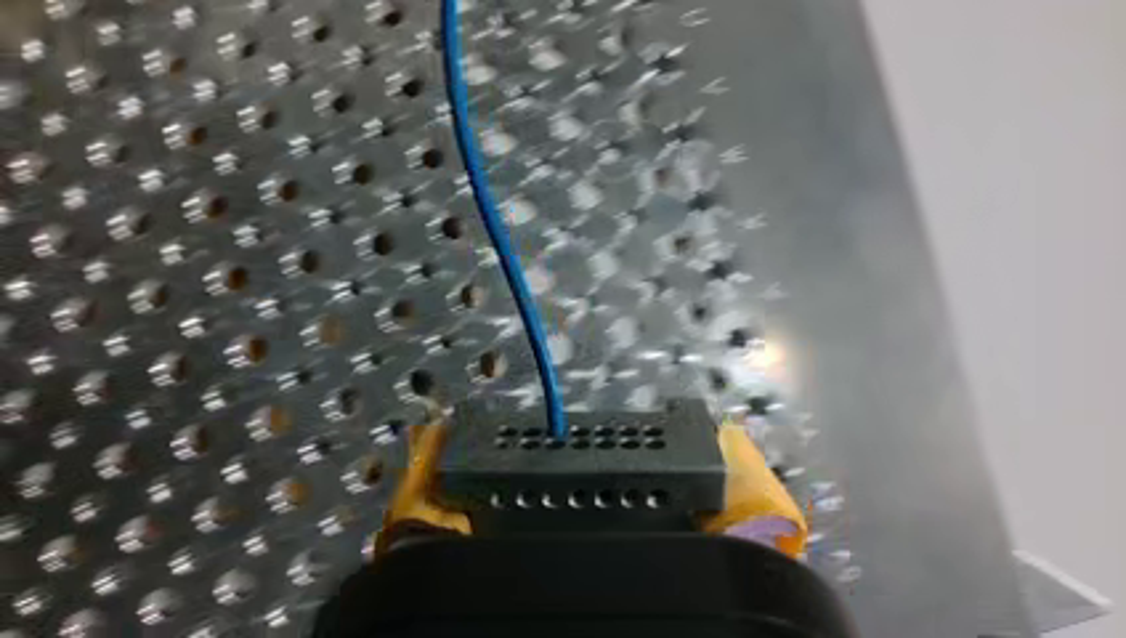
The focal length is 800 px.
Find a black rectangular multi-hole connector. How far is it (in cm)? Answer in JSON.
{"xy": [630, 474], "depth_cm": 10.9}
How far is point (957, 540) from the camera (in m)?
0.228
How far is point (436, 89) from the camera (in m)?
0.219
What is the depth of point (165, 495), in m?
0.211
